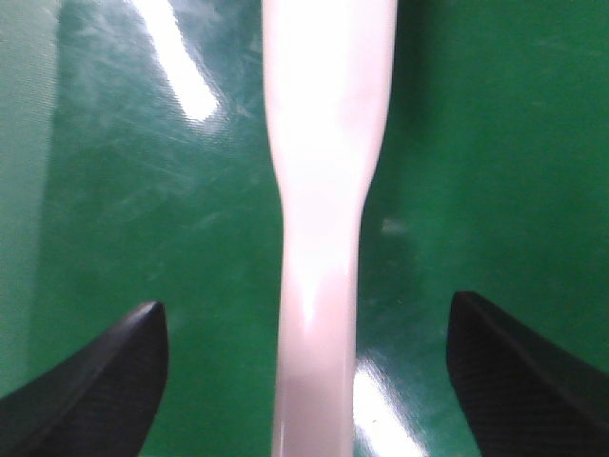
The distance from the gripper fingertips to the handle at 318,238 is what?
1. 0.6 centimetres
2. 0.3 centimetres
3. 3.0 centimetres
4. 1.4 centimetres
3
